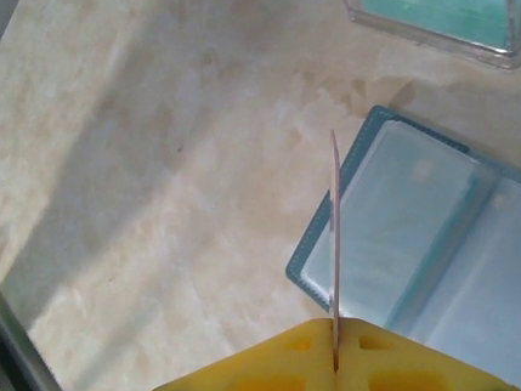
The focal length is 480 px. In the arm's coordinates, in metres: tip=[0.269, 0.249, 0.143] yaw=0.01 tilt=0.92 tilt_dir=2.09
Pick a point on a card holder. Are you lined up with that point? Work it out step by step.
Card holder: at (513, 281)
Where the gripper would land, going straight down: (495, 331)
Gap right in the image ≈ 0.008 m
Gap up in the image ≈ 0.019 m
Image right, in the arm's axes = (cos(yaw), sin(yaw)) = (cos(0.01), sin(0.01)) = (1.000, 0.010)
Image up, in the arm's axes = (-sin(yaw), cos(yaw)) = (-0.010, 1.000)
Move = gap right * image right + gap up * image up = 0.008 * (1.000, 0.010) + 0.019 * (-0.010, 1.000) = (0.008, 0.019) m
Target = tip + move = (0.269, 0.249) + (0.008, 0.019) = (0.277, 0.268) m
Length of the move = sqrt(0.008^2 + 0.019^2) = 0.021 m
Lined up (within 0.02 m)? 0.021 >= 0.02, so no
